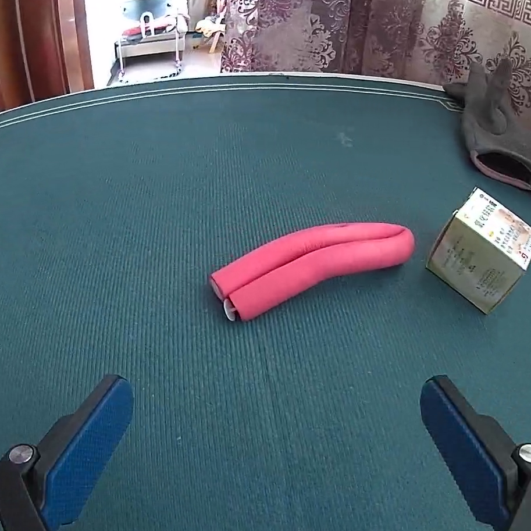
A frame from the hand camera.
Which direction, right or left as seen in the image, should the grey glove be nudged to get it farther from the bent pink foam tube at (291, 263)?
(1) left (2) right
2
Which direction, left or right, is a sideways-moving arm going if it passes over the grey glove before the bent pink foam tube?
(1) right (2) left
2
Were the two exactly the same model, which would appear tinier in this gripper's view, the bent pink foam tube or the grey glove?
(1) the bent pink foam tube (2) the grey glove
2
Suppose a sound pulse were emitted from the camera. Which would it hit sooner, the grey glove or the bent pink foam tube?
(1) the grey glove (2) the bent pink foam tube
2
